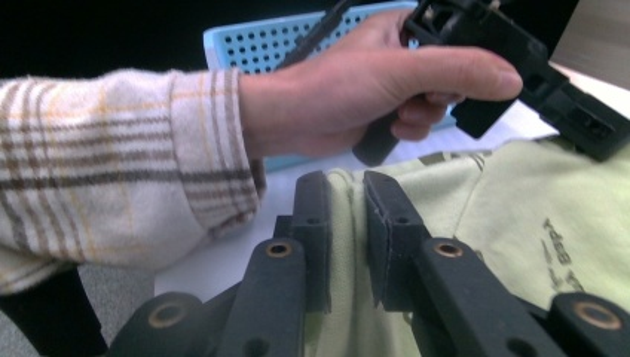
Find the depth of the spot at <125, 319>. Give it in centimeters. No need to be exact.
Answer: 95 centimeters, roughly.
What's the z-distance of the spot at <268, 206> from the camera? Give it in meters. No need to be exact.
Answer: About 0.28 meters from the camera.
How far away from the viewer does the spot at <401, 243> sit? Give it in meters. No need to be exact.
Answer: Somewhere near 0.07 meters.
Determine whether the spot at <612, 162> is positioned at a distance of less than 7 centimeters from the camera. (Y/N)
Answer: N.
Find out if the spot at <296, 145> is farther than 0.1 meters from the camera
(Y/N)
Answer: Y.
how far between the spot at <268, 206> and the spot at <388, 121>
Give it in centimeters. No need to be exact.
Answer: 13 centimeters or so.
